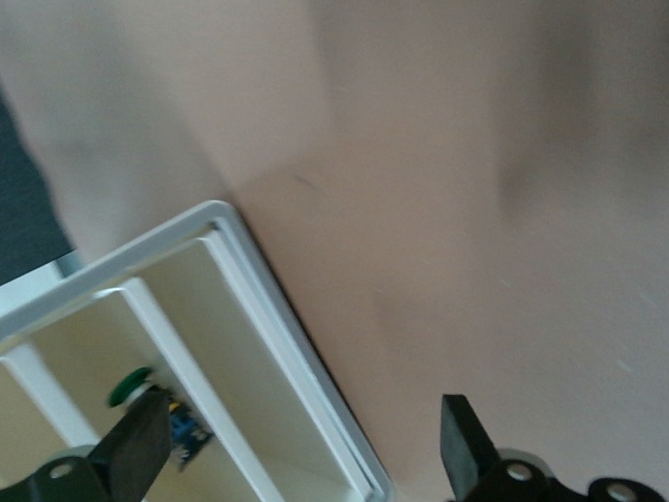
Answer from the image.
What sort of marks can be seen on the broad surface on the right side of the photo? Faint scratches and soft shadows
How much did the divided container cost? I can't tell its price from a photo.
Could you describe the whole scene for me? A pale container with raised dividers sits at the lower left on a plain beige surface, with a small green-topped item inside it. Two black gripper fingers reach in from the bottom edge, and a dark patch shows at the far left.
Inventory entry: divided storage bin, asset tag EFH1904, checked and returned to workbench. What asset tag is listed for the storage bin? EFH1904
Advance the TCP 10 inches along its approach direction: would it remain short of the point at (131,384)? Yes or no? No
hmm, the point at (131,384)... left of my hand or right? Left, that's it.
